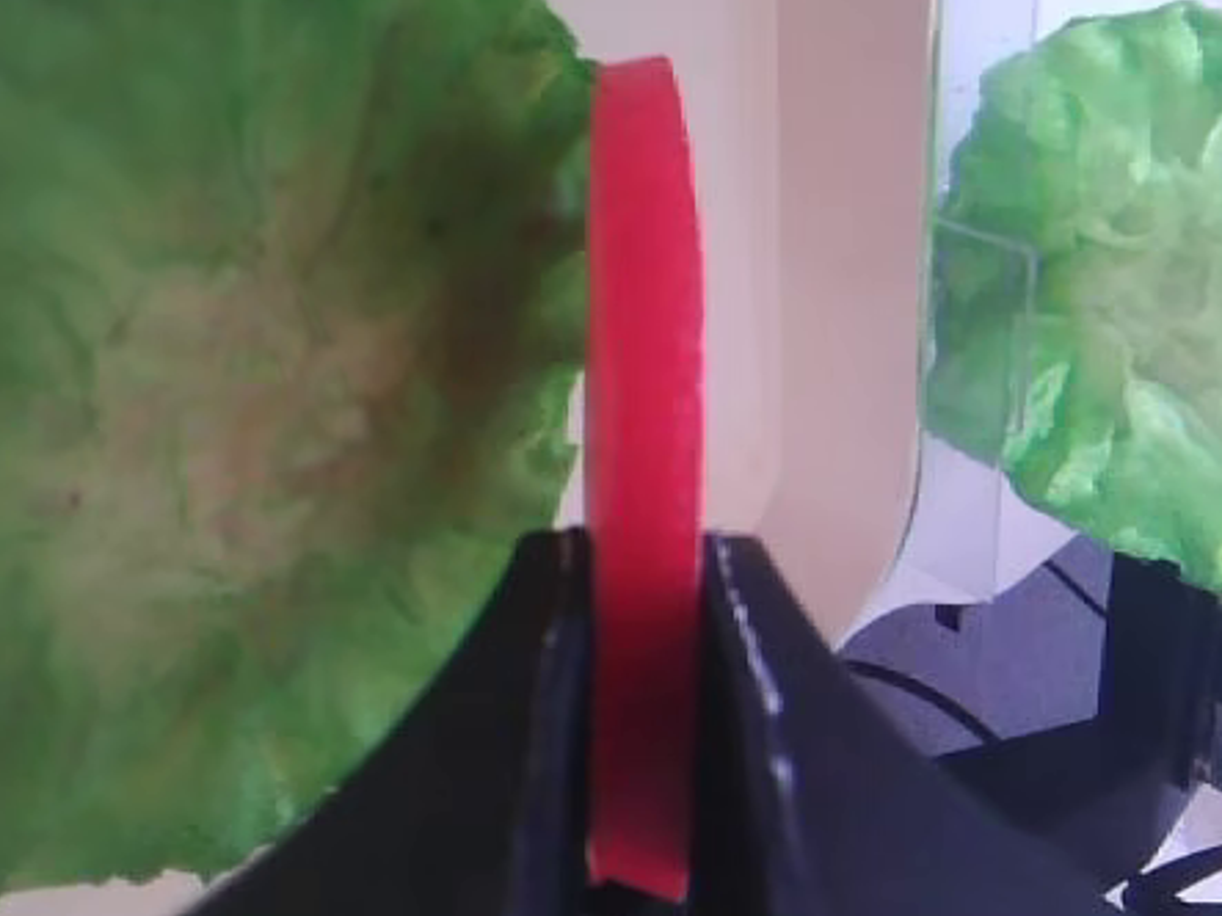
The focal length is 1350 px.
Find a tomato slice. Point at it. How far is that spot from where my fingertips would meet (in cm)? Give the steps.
Where the fingertips would meet: at (643, 590), depth ≈ 12.1 cm
Tomato slice: at (644, 235), depth ≈ 10.2 cm
Forward = object depth − fingertip depth = 10.2 − 12.1 = -1.9 cm
Right of the fingertips ≈ 0.0 cm
Down from the fingertips ≈ -3.1 cm
Distance = √(forward² + right² + down²) = √((-1.9)² + 0.0² + (-3.1)²) = 3.6 cm
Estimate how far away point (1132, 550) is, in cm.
28.4
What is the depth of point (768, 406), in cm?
24.7
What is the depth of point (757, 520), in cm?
25.7
